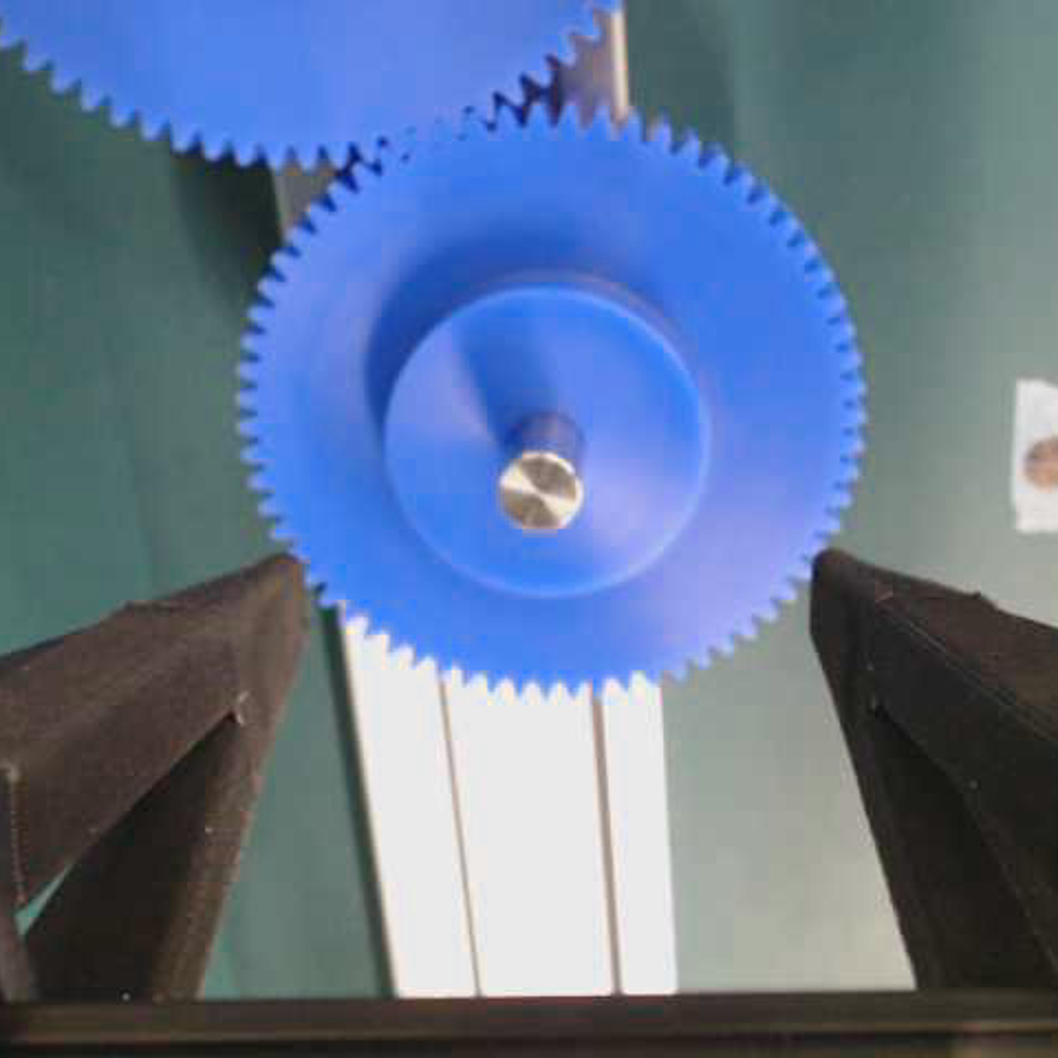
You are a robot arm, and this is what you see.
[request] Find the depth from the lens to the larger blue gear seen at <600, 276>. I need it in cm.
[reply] 19.7
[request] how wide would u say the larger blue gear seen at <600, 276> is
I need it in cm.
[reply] 9.2
